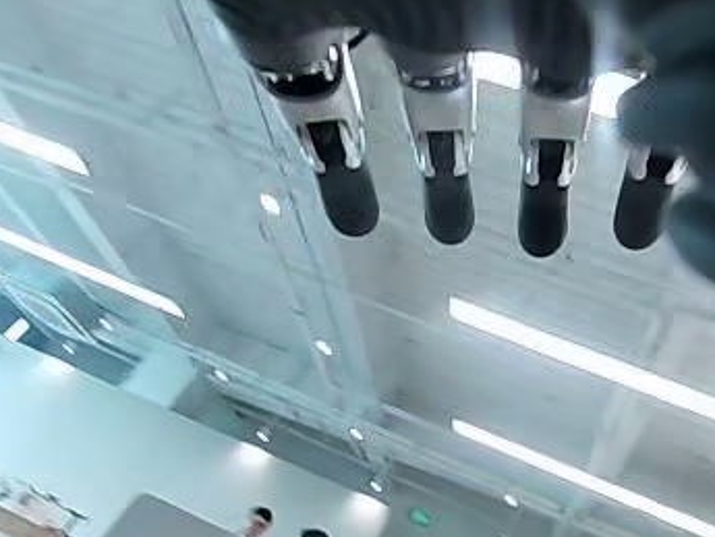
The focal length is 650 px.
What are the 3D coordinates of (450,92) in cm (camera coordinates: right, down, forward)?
(2.3, -4.2, 16.5)

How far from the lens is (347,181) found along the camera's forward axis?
0.186 meters

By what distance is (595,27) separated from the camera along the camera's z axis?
0.079m

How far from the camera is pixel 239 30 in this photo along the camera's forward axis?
0.103 m

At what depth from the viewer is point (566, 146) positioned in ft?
0.568

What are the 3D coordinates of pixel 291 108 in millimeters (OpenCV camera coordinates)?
(-13, -34, 154)

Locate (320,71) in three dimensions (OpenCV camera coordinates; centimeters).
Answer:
(-0.6, -3.7, 13.5)

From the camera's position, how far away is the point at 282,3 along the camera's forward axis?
0.307 feet

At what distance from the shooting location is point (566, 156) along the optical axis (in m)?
0.177

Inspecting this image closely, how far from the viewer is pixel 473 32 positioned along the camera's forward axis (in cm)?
8.9

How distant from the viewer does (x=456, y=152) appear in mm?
190

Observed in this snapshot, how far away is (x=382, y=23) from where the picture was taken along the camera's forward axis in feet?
0.300
